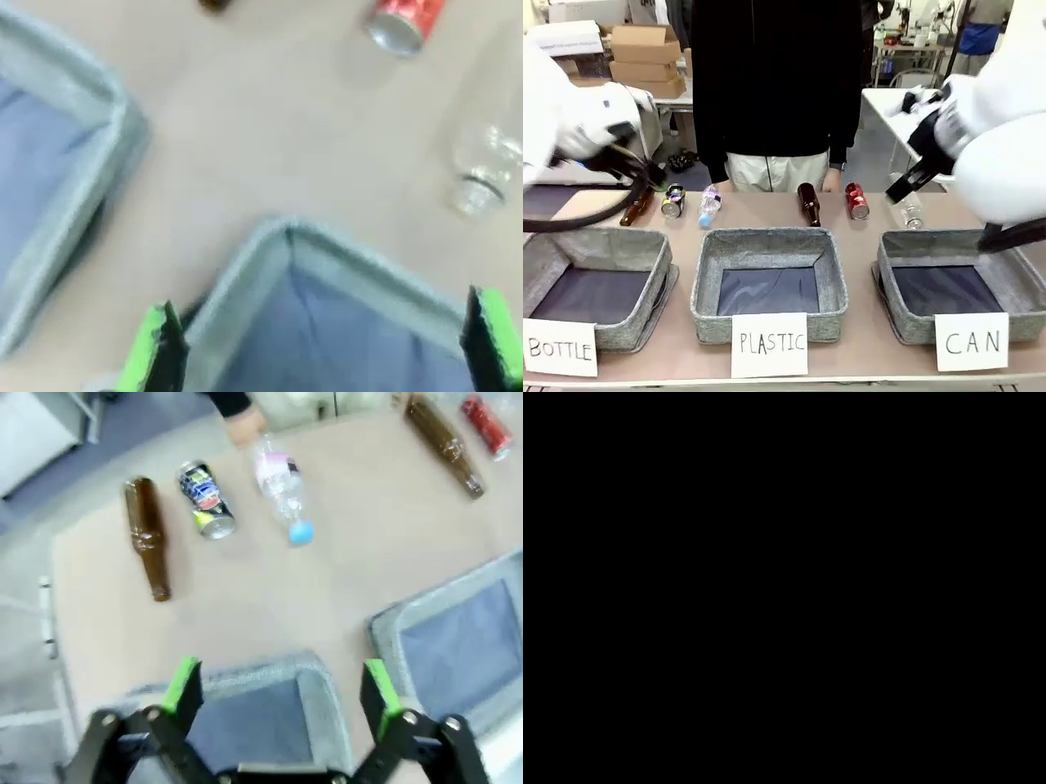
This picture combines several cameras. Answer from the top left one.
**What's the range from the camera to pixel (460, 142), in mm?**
429 millimetres

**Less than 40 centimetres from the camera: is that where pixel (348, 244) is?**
Yes

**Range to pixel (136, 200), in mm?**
390 millimetres

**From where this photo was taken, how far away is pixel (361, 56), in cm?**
42.3 centimetres

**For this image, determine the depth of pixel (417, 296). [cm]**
36.7 centimetres

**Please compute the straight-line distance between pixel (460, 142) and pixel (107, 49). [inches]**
12.2 inches

